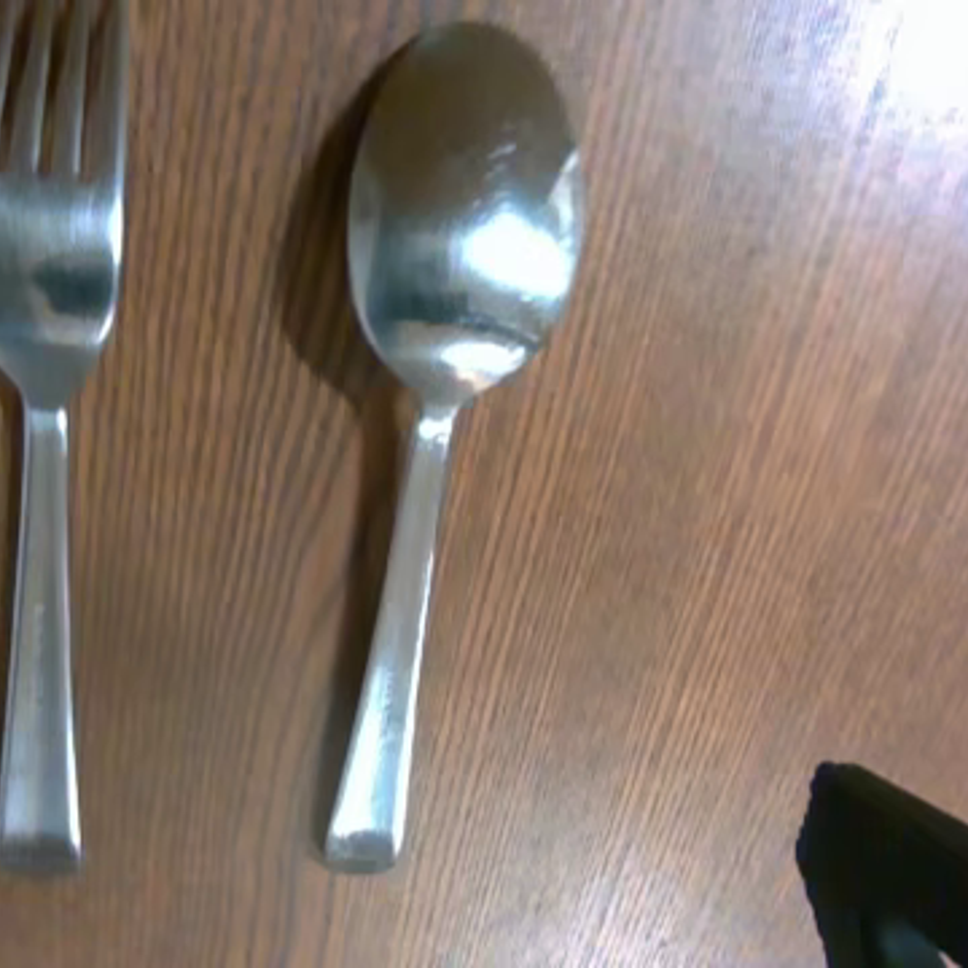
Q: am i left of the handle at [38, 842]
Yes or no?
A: no
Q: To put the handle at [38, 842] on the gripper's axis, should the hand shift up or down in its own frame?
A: down
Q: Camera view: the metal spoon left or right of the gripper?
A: right
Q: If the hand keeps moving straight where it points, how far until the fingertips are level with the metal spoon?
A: 8.2 cm
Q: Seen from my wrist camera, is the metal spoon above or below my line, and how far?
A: 5.5 cm up
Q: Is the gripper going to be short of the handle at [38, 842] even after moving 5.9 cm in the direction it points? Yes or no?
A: yes
